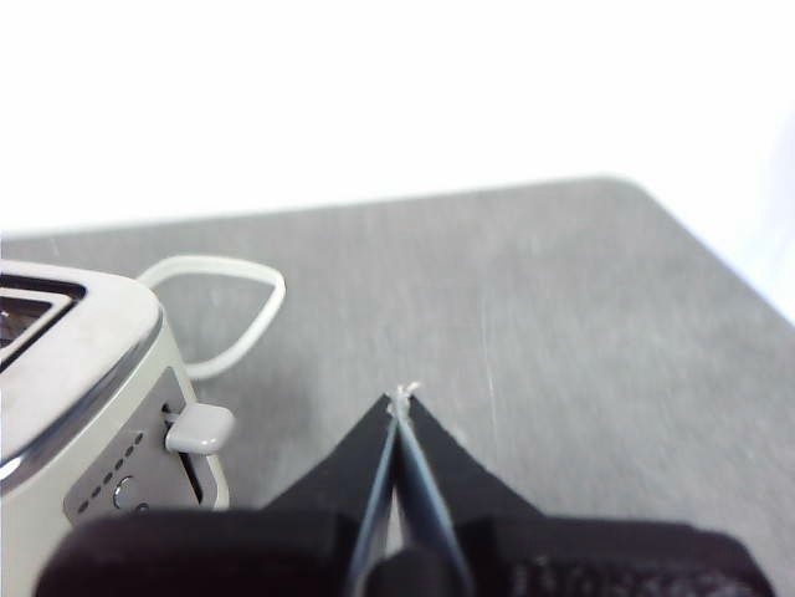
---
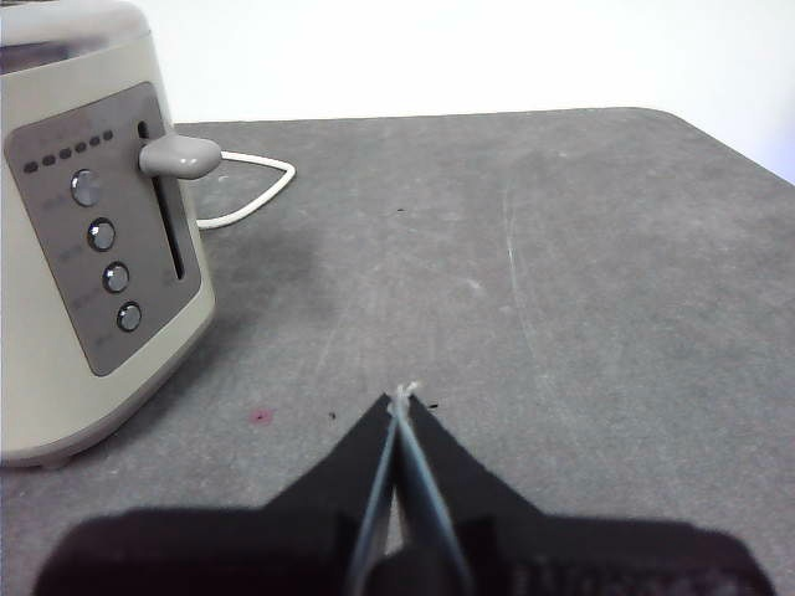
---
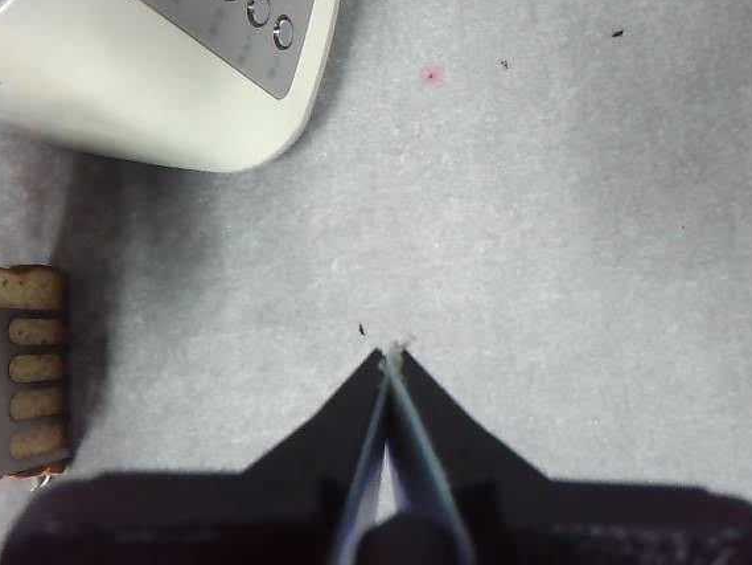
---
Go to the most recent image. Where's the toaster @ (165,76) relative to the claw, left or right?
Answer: left
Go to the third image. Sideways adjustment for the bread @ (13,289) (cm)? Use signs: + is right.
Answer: -19.5
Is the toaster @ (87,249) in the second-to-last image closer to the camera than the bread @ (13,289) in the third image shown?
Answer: Yes.
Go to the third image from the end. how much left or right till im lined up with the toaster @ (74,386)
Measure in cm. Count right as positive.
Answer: -13.8
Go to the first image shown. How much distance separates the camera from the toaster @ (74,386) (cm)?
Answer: 23.3
